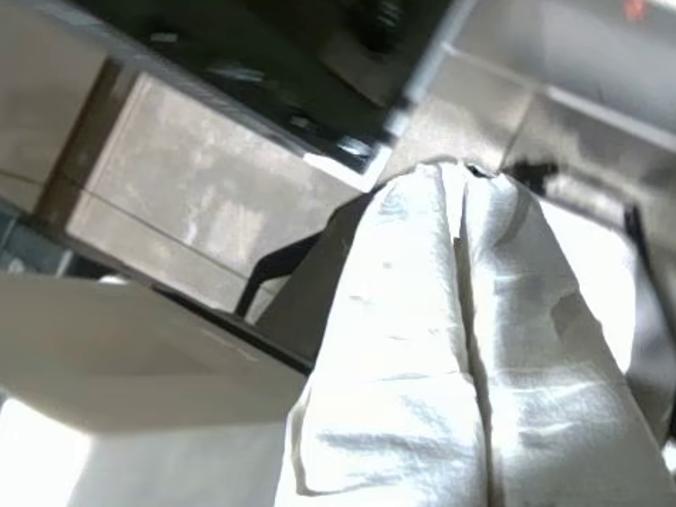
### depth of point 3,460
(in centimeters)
27.5

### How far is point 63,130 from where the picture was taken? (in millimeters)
1432

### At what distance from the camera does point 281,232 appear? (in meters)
1.406

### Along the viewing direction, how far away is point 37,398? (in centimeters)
28.1

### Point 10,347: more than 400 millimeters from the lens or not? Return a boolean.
false

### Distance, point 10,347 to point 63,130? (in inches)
46.5

